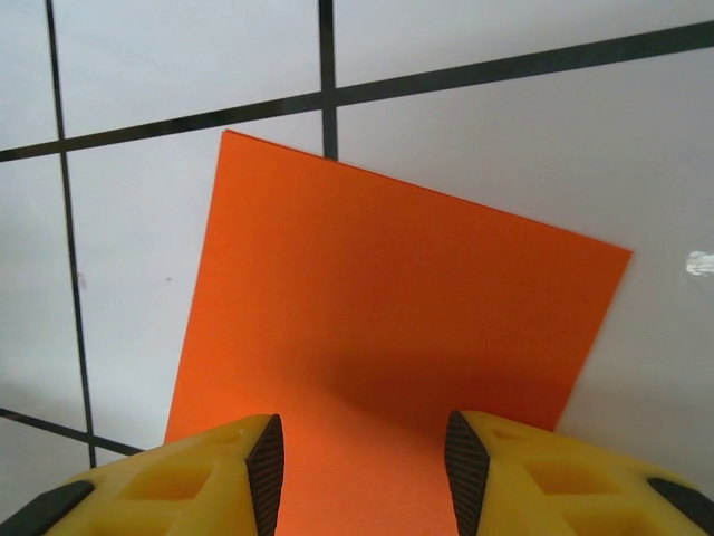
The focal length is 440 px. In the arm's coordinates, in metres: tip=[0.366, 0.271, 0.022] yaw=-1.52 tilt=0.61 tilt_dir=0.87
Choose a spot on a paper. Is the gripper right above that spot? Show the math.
Paper: at (391, 314)
Spot straight below the gripper: (383, 420)
Error right in the picture ≈ 0.003 m
Error up in the picture ≈ 0.025 m
Picture right, in the arm's axes = (cos(yaw), sin(yaw)) = (cos(-1.52), sin(-1.52)) = (0.051, -0.999)
Picture up, in the arm's axes = (-sin(yaw), cos(yaw)) = (0.999, 0.051)
Move = error right · picture right + error up · picture up = 0.003 · (0.051, -0.999) + 0.025 · (0.999, 0.051) = (0.025, -0.002) m
Target = tip + move = (0.366, 0.271) + (0.025, -0.002) = (0.391, 0.269) m
Distance to move = √(0.025² + (-0.002)²) = 0.025 m
Lined up (within 0.02 m)? 0.025 ≥ 0.02, so no
